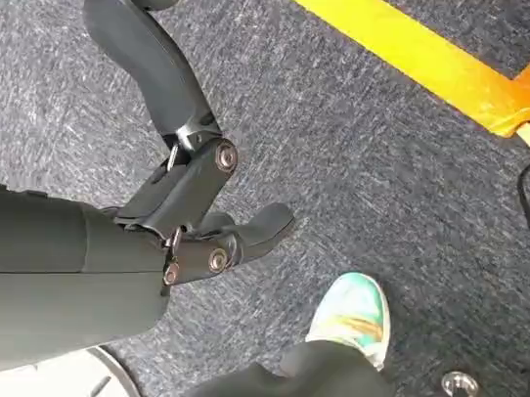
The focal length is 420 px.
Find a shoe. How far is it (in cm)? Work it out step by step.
Location: (353, 314)
Edges: (321, 301), (390, 329)
Apparent size = sqrt((390 - 321)**2 + (329 - 301)**2) = 74 px
Actual size ~ 10.3 cm
Depth = focal length * actual size / apparent size = 420 * 10.3 / 74 = 58.5 cm
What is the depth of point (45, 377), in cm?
103.0
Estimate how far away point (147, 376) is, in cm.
92.7
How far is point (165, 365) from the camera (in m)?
0.89
